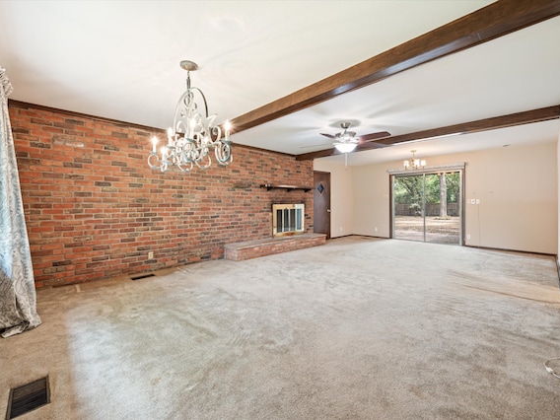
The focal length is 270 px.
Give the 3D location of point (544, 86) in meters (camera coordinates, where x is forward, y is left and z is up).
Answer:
(2.92, -2.87, 1.34)

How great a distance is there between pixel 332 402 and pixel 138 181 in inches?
162

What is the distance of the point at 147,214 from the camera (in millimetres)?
4442

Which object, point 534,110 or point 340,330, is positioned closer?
point 340,330

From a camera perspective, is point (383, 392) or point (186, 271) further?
point (186, 271)

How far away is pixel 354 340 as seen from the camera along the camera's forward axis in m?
2.21

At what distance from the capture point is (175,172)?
4771 mm

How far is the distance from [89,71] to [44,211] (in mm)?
2080

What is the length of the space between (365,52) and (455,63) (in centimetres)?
87

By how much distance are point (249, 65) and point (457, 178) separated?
6854 millimetres

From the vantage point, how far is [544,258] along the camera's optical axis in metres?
5.18

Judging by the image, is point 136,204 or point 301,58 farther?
point 136,204

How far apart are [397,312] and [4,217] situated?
3763 mm

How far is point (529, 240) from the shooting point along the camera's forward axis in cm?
580

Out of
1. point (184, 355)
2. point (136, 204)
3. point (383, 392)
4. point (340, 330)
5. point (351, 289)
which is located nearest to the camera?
point (383, 392)

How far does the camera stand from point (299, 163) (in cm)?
711

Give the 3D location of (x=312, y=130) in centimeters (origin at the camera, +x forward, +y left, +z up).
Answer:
(466, -55, 136)

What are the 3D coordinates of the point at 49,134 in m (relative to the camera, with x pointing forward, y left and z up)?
(3.61, 3.05, 1.00)

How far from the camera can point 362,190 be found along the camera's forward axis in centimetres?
872

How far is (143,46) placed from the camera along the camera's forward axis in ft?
7.17

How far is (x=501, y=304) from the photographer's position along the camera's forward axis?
2.93 m

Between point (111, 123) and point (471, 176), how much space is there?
762cm

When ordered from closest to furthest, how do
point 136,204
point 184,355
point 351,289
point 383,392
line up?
point 383,392
point 184,355
point 351,289
point 136,204
